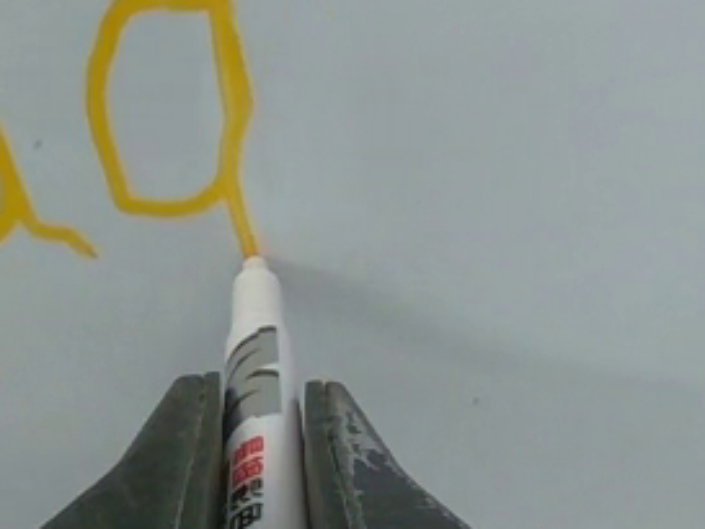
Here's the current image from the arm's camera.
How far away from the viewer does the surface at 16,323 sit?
~193 mm
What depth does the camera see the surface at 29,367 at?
~199 mm
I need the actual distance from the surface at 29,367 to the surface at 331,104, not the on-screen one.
~73 mm
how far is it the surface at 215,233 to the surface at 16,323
~39 mm
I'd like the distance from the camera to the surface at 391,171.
~186 mm
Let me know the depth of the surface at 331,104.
~177 mm
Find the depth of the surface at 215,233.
~188 mm
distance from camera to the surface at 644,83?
~183 mm
